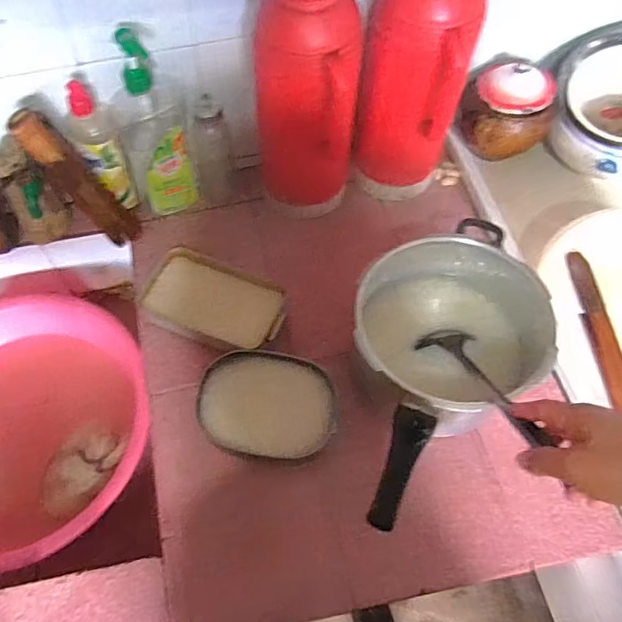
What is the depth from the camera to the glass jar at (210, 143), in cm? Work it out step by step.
Edge pixels: (203, 93), (220, 205)
Actual size across the line of sight ≈ 16.9 cm
Apparent size = √((220 − 203)² + (205 − 93)²) = 113 px
Focal length ≈ 510 px
Distance from the camera = focal length × actual size ÷ apparent size = 510 × 16.9 ÷ 113 = 76.3 cm
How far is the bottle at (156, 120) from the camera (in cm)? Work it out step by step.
Edge pixels: (125, 23), (174, 214)
Actual size across the line of sight ≈ 27.7 cm
Apparent size = √((174 − 125)² + (214 − 23)²) = 197 px
Distance from the camera = focal length × actual size ÷ apparent size = 510 × 27.7 ÷ 197 = 71.7 cm
